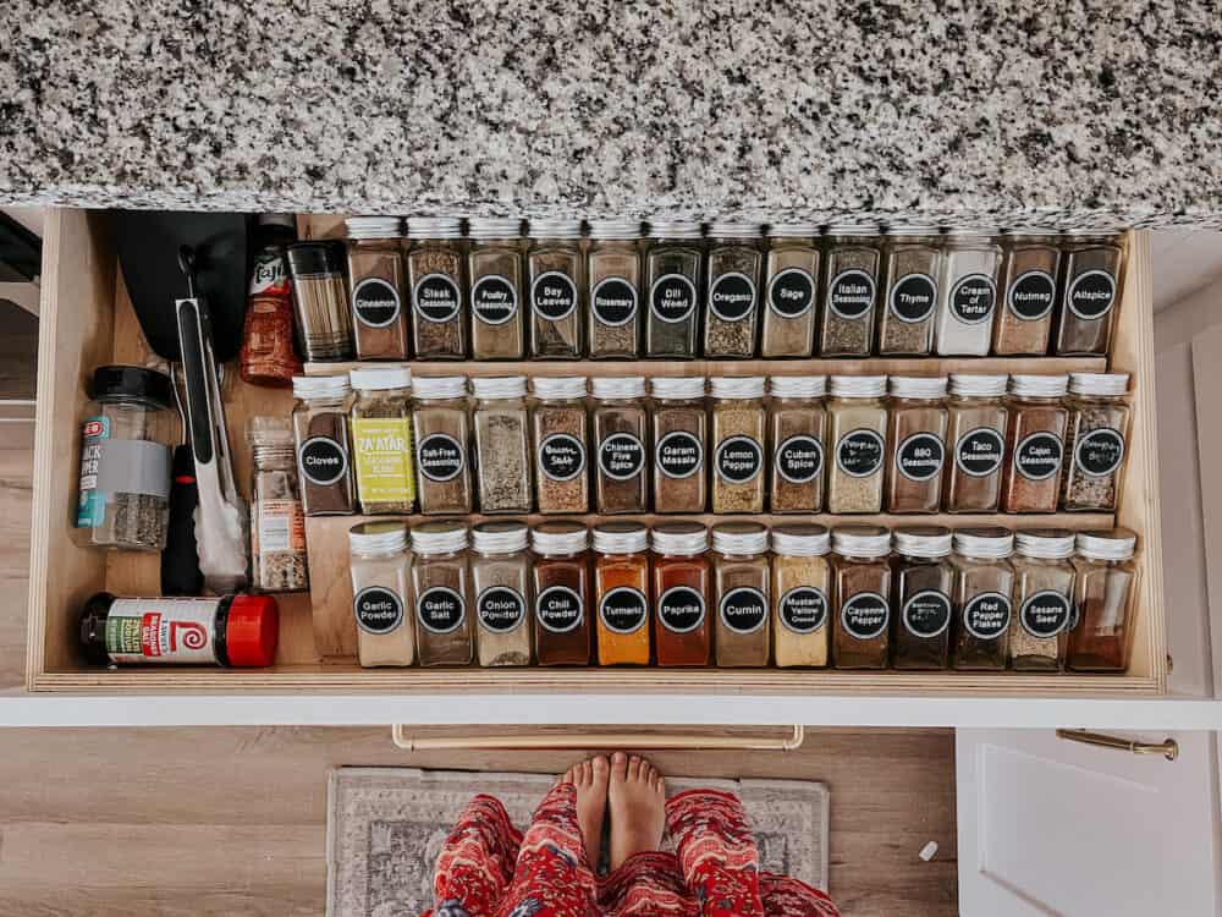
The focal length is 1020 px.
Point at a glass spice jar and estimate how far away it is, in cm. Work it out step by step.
Pixel: (275, 508)
Edges: (269, 417), (281, 591)
Size in pixels = sqrt((281 - 269)**2 + (591 - 417)**2) = 174 px
Physical size ~ 12.7 cm
Distance from the camera = focal length * physical size / size in pixels = 1020 * 12.7 / 174 = 74.4 cm
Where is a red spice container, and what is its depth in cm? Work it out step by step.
Pixel: (681, 594)
Edges: (680, 522), (682, 664)
Size in pixels = sqrt((682 - 680)**2 + (664 - 522)**2) = 142 px
Physical size ~ 9.8 cm
Distance from the camera = focal length * physical size / size in pixels = 1020 * 9.8 / 142 = 70.4 cm
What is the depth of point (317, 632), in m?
0.749
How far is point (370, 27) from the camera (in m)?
0.424
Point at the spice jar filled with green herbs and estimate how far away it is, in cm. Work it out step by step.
Pixel: (496, 289)
Edges: (493, 217), (499, 358)
Size in pixels = sqrt((499 - 493)**2 + (358 - 217)**2) = 141 px
Physical size ~ 9.8 cm
Distance from the camera = focal length * physical size / size in pixels = 1020 * 9.8 / 141 = 70.9 cm
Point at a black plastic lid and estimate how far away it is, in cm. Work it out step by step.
Pixel: (132, 384)
Edges: (93, 379), (172, 390)
Size in pixels = sqrt((172 - 93)**2 + (390 - 379)**2) = 80 px
Physical size ~ 5.7 cm
Distance from the camera = focal length * physical size / size in pixels = 1020 * 5.7 / 80 = 72.7 cm
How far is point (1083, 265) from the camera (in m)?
0.698
